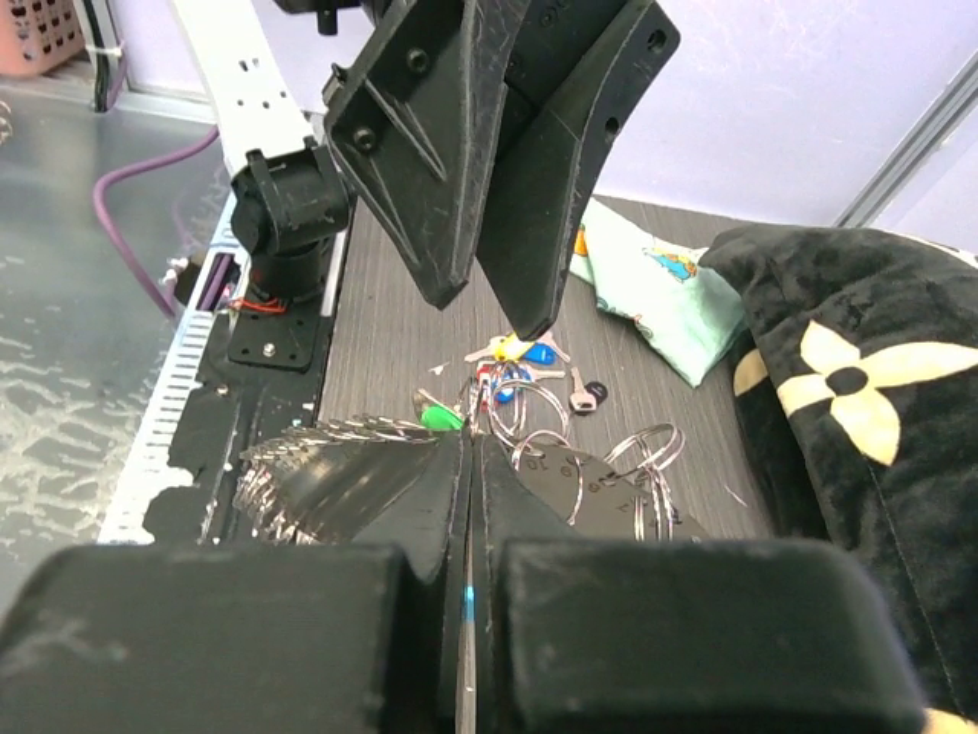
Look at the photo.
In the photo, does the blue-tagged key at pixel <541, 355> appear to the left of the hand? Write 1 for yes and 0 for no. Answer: 0
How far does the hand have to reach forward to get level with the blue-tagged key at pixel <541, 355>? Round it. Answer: 31 cm ahead.
